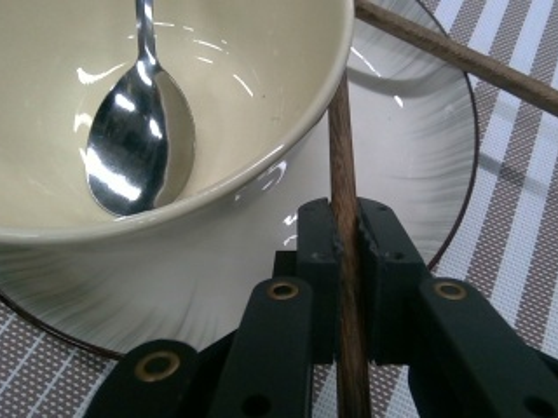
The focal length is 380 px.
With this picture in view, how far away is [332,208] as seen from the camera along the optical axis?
10.6 cm

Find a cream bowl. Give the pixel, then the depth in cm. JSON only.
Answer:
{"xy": [18, 105], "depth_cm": 13.1}

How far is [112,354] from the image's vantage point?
10.2 cm

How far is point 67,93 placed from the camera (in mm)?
145

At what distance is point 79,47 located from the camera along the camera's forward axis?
14.2 centimetres

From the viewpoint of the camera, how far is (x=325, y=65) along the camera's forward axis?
9.6 cm

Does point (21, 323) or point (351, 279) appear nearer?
point (351, 279)

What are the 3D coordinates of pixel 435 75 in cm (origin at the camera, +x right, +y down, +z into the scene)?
(6.3, -5.4, 14.7)

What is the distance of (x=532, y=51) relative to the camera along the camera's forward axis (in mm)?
185

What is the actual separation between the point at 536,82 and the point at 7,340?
0.669ft

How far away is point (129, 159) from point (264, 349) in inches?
3.22

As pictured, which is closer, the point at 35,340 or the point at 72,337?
the point at 72,337

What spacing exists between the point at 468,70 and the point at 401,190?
2.02 inches

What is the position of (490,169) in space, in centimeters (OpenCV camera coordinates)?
(9.3, -1.7, 16.0)

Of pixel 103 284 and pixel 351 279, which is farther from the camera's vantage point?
pixel 103 284

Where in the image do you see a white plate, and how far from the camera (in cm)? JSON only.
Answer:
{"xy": [414, 164], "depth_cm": 14.4}

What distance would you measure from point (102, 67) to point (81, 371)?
110 millimetres

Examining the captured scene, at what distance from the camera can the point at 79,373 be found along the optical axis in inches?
5.10

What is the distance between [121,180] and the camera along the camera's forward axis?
11.9 cm

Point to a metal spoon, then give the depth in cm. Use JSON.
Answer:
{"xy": [138, 148], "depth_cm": 11.7}

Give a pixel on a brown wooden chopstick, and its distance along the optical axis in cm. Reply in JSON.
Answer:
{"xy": [340, 148], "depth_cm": 11.6}
